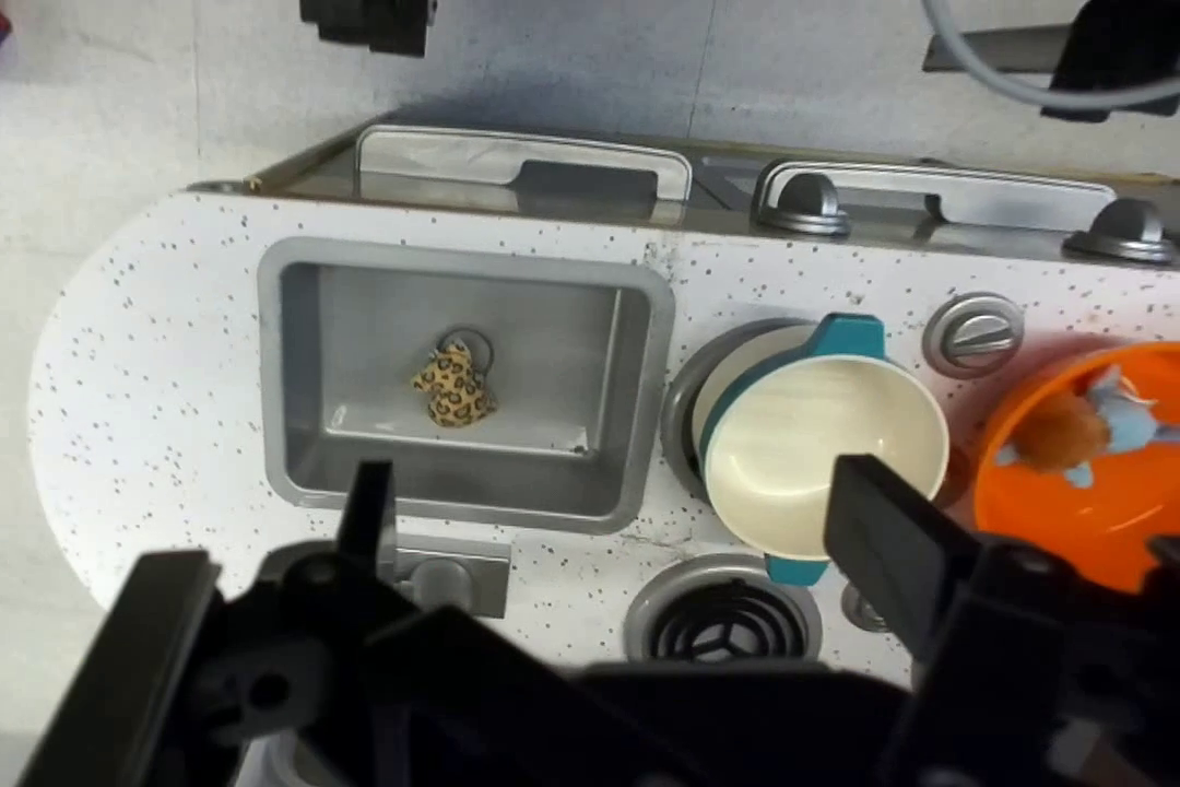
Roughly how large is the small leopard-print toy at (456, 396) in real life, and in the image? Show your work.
Actual span ≈ 6.0 cm
Opposite edges: (433, 354), (471, 423)
Apparent span = sqrt((471 - 433)^2 + (423 - 354)^2) = 79 px
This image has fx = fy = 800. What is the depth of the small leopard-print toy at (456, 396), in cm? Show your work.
Distance = focal length * actual span / apparent span = 800 * 6.0 / 79 = 60.8 cm
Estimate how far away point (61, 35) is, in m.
1.02
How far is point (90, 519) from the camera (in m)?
0.60
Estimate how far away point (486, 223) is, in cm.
49.5
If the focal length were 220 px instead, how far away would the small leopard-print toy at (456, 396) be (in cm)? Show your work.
Distance = focal length * actual span / apparent span = 220 * 6.0 / 79 = 16.7 cm
